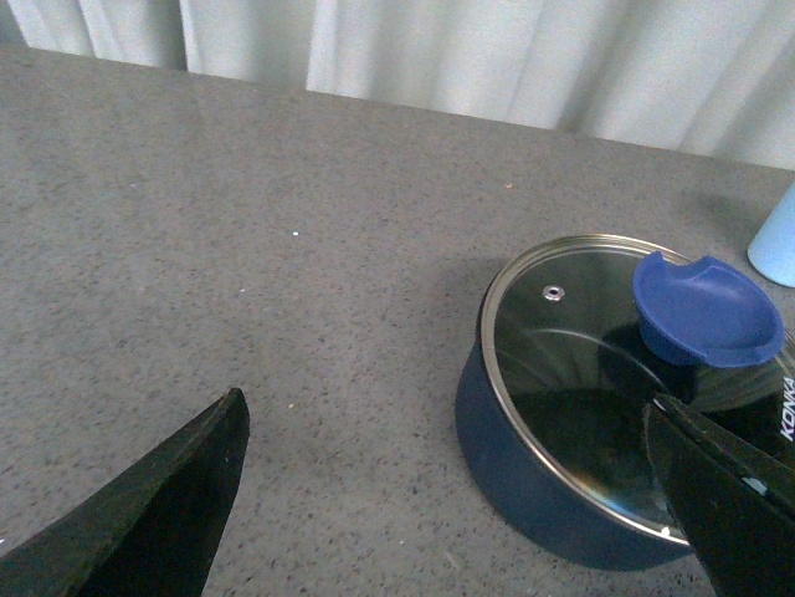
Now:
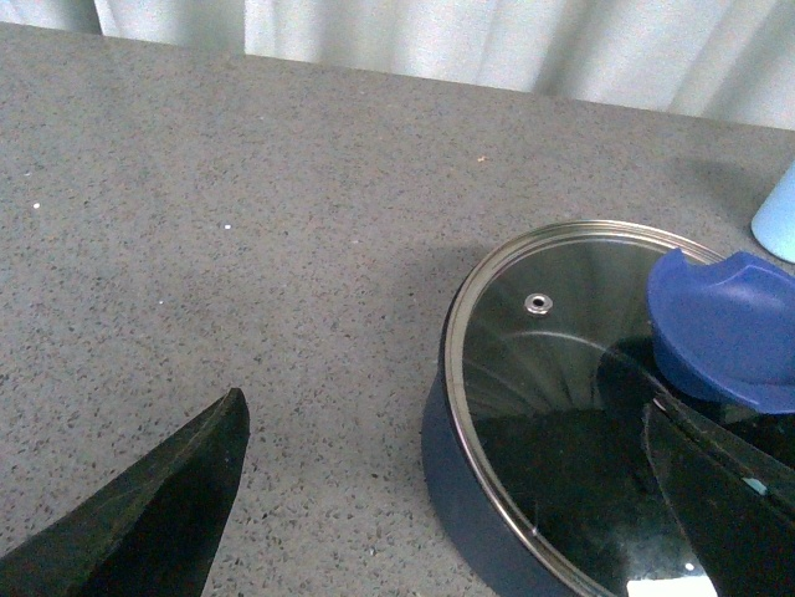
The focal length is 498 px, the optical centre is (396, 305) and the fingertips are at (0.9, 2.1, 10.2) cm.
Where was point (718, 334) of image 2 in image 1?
[688, 314]
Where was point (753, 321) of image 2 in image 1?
[715, 305]
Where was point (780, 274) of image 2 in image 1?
[737, 274]
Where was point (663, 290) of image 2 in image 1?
[645, 280]
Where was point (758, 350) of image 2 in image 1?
[716, 325]
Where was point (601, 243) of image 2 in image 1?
[605, 253]
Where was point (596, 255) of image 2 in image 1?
[600, 262]
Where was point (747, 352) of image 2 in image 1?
[708, 326]
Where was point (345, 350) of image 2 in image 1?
[392, 336]
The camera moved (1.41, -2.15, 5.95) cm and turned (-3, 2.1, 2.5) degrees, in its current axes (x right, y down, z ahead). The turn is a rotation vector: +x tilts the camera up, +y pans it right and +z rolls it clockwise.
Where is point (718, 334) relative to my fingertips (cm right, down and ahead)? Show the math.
Match in image 1: (688, 314)
Lens distortion: small
Corrected for the turn = (688, 314) rotated by (3, -2.1, -2.5) degrees = (664, 276)
Shift in y = 276 - 334 = -58 px
Pixels from centre = 276 - 305 = -29 px
Depth = (focal length · move down - pixels from centre · move ahead) / shift = (498 · (-2.15) - (-29) · 5.95) / (-58) = (-1070.7 - (-172.55)) / (-58) = -898.15 / (-58) = 15.5 cm
Right of the camera ≈ 10.2 cm
Down from the camera ≈ 0.9 cm
From the fingertips = (right, down, depth) - fingertips = (10.2, 0.9, 15.5) - (0.9, 2.1, 10.2) = (9.3, -1.2, 5.3) cm
Is that point where the fingertips would close? no
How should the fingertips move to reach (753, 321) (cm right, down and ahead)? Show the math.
Match in image 1: (715, 305)
Lens distortion: small
Corrected for the turn = (715, 305) rotated by (3, -2.1, -2.5) degrees = (690, 266)
Shift in x = 690 - 753 = -63 px
Pixels from centre = 690 - 396 = 294 px
Depth = (focal length · move right - pixels from centre · move ahead) / shift = (498 · 1.41 - 294 · 5.95) / (-63) = (702.18 - 1749.3) / (-63) = -1047.12 / (-63) = 16.6 cm
Right of the camera = (x - centre x) · depth / focal length = (753 - 396) · 16.6 / 498 = 11.9 cm
Down from the camera = (y - centre y) · depth / focal length = (321 - 305) · 16.6 / 498 = 0.5 cm
From the fingertips = (right, down, depth) - fingertips = (11.9, 0.5, 16.6) - (0.9, 2.1, 10.2) = (11.0, -1.6, 6.4) cm
Is that point where the fingertips would close? no
